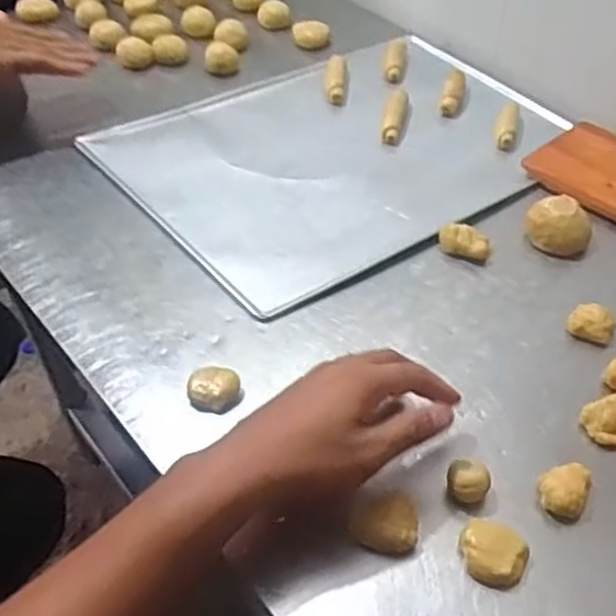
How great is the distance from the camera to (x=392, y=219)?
2.310 ft

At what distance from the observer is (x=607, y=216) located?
2.292 feet

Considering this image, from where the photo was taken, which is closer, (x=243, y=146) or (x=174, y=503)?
(x=174, y=503)

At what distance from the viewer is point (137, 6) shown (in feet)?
3.440

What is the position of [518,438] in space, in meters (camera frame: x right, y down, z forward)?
(0.152, 0.094, 0.514)

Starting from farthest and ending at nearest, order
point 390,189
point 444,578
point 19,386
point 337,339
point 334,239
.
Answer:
1. point 19,386
2. point 390,189
3. point 334,239
4. point 337,339
5. point 444,578

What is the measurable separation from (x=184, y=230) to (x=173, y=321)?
11.2 centimetres

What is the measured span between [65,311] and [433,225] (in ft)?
1.076

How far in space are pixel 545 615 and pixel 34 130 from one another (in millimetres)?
691

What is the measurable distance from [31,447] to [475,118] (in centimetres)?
113.1

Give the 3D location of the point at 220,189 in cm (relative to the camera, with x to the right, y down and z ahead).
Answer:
(-8.0, -11.2, 74.6)

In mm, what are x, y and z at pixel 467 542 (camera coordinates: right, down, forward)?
(97, 143, 433)

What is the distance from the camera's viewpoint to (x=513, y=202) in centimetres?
73.0

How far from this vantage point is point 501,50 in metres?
0.921

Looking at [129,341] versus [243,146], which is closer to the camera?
[129,341]

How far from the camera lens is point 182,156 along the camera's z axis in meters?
0.789

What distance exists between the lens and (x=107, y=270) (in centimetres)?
65.0

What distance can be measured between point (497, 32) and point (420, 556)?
70.2 centimetres

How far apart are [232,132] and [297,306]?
0.290 meters

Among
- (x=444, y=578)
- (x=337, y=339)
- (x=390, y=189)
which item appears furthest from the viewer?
(x=390, y=189)

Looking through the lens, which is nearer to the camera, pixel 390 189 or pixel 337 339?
pixel 337 339

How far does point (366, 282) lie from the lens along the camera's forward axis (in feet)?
2.114

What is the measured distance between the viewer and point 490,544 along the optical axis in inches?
16.87
